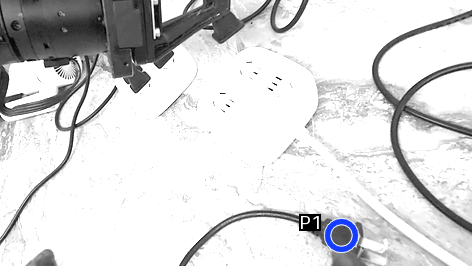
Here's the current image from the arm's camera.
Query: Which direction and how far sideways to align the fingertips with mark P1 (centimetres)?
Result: right 9.9 centimeters
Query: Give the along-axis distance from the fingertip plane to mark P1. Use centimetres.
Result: roughly 7.3 centimeters
